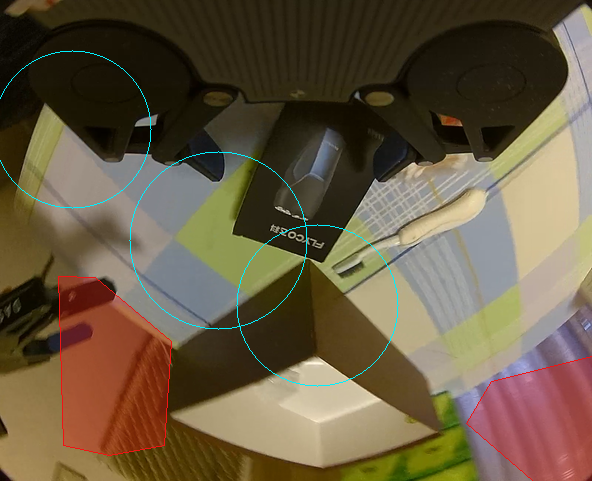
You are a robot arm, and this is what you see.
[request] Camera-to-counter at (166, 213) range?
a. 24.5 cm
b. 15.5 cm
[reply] a. 24.5 cm
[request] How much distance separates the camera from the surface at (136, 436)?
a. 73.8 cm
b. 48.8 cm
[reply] b. 48.8 cm
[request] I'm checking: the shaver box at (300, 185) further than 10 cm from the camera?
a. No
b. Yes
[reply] b. Yes
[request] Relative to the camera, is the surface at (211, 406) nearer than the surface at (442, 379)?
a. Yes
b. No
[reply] a. Yes
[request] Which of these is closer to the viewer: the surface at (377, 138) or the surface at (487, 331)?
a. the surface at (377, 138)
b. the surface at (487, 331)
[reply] a. the surface at (377, 138)
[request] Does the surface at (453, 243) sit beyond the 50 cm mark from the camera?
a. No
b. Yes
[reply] a. No
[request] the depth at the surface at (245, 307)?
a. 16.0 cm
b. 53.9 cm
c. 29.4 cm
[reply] c. 29.4 cm
